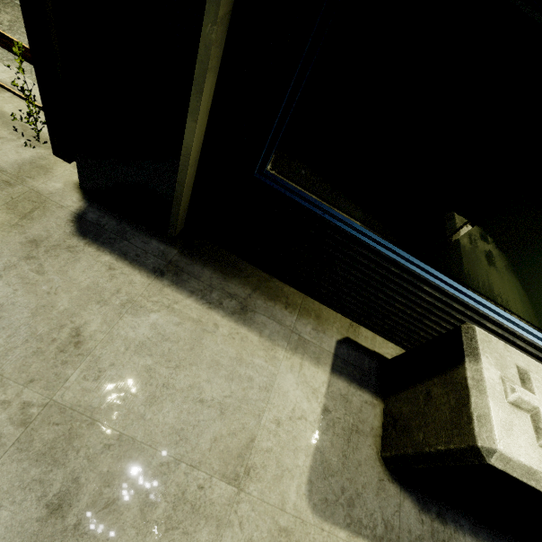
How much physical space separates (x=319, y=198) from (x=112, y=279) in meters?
1.78

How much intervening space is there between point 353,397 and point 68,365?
221 centimetres

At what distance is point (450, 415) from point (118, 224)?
3024mm

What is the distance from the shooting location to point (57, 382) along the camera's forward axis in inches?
72.5

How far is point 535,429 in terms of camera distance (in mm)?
1784

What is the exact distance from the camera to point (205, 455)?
6.28 feet

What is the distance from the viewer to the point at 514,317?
245cm

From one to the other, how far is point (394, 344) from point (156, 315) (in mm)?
2416

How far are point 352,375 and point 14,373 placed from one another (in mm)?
2506

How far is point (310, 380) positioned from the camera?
249 centimetres

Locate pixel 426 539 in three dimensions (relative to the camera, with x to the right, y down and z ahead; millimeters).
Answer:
(1157, 1995, 2127)

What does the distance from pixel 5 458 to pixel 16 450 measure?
0.05 metres

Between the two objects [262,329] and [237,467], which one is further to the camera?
[262,329]

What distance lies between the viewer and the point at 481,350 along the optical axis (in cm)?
203

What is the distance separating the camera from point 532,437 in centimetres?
175

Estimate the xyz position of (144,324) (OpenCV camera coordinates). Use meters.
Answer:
(-0.97, 0.41, 2.24)

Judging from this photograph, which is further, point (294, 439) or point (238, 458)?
point (294, 439)

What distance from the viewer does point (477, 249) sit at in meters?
2.17

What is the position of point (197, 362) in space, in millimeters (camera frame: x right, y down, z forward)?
(-560, 705, 2223)

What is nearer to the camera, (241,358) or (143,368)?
(143,368)

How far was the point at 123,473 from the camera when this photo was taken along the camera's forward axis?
1.72 m
